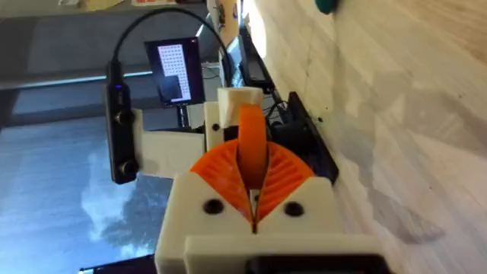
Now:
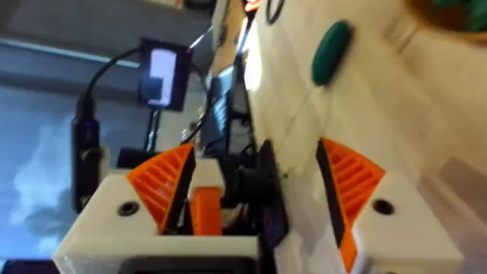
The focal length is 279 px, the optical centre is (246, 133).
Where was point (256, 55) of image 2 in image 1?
[256, 14]
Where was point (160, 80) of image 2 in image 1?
[176, 76]
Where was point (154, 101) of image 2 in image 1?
[177, 99]
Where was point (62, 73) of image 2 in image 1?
[87, 99]
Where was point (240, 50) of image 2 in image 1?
[242, 22]
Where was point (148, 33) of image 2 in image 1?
[151, 38]
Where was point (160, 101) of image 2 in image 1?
[183, 98]
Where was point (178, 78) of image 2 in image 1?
[191, 70]
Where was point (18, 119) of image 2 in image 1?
[65, 152]
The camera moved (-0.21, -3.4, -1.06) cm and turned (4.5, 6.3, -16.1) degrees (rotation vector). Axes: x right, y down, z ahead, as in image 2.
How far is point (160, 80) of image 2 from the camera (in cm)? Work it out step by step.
In image 1: (176, 76)
Lens distortion: small
Without the rotation = (176, 76) rotated by (-4.5, -6.3, 16.1) degrees = (160, 75)
Disparity in y = 75 - 80 = -5 px, too small to triangulate
Depth by eye ~ 190.5 cm
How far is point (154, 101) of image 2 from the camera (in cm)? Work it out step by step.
In image 1: (177, 99)
Lens distortion: small
Without the rotation = (177, 99) rotated by (-4.5, -6.3, 16.1) degrees = (154, 98)
Disparity in y = 98 - 101 = -3 px, too small to triangulate
Depth by eye ~ 200.8 cm
